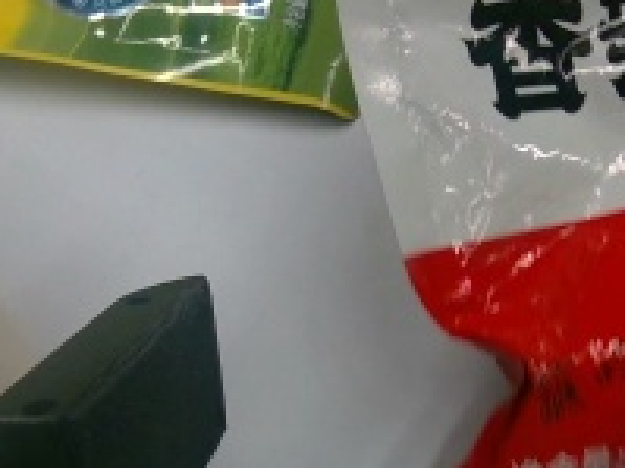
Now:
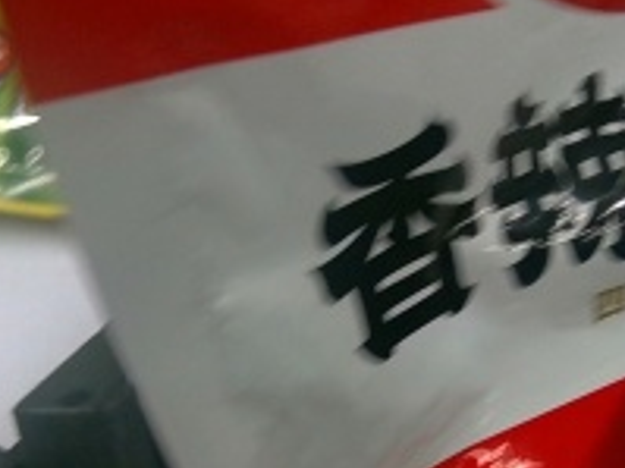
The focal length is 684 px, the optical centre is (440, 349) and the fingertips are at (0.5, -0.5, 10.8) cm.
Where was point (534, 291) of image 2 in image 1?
out of view
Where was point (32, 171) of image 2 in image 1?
[203, 52]
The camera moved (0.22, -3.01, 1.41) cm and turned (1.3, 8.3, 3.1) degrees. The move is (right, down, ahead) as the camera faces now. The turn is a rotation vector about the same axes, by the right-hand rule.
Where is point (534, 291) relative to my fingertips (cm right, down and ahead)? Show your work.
Match in image 1: out of view, so can't triangulate
Depth ≈ 9.7 cm
Right of the camera = (x - centre x) · depth / focal length = (534 - 440) · 9.7 / 684 = 1.3 cm
Down from the camera = (y - centre y) · depth / focal length = (291 - 349) · 9.7 / 684 = -0.8 cm
From the fingertips = (right, down, depth) - fingertips = (1.3, -0.8, 9.7) - (0.5, -0.5, 10.8) = (0.8, -0.3, -1.1) cm
Between the fingers? yes
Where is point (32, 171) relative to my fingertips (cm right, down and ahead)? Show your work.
Match in image 1: (203, 52)
Lens distortion: small
Corrected for the turn = (203, 52) rotated by (-1.3, -8.3, -3.1) degrees = (72, 68)
Parallax in y = 68 - 171 = -103 px
Pixels from centre = 68 - 349 = -281 px
Depth = (focal length · move down - pixels from centre · move ahead) / parallax = (684 · (-3.01) - (-281) · 1.41) / (-103) = (-2058.84 - (-396.21)) / (-103) = -1662.63 / (-103) = 16.1 cm
Right of the camera = (x - centre x) · depth / focal length = (32 - 440) · 16.1 / 684 = -9.6 cm
Down from the camera = (y - centre y) · depth / focal length = (171 - 349) · 16.1 / 684 = -4.2 cm
From the fingertips = (right, down, depth) - fingertips = (-9.6, -4.2, 16.1) - (0.5, -0.5, 10.8) = (-10.1, -3.7, 5.3) cm
Between the fingers? no
